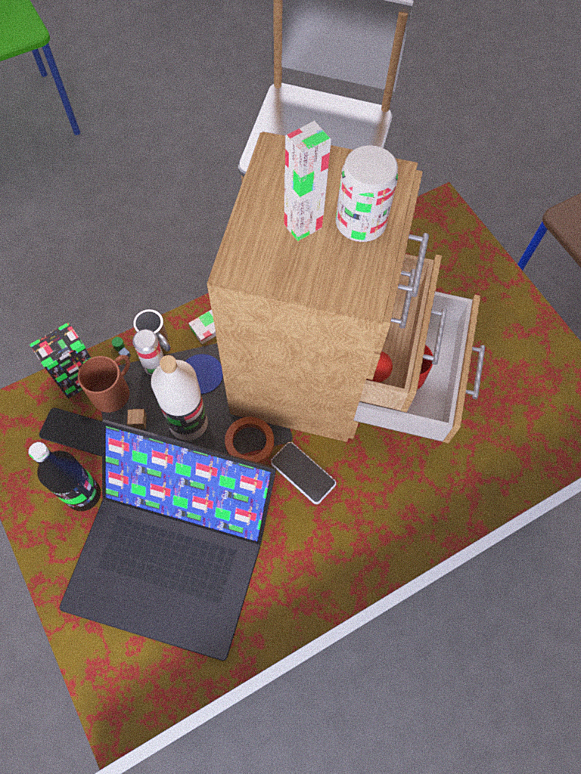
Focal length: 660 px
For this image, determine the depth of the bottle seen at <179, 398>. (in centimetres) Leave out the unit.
128
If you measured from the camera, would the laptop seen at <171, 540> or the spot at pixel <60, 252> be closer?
laptop seen at <171, 540>
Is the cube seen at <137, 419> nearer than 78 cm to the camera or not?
no
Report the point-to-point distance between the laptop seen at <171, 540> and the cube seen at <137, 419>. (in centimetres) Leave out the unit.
28
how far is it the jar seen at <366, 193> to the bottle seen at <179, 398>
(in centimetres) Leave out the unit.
55
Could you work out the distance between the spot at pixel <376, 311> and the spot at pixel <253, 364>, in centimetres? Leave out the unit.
32
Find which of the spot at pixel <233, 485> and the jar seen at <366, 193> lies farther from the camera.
spot at pixel <233, 485>
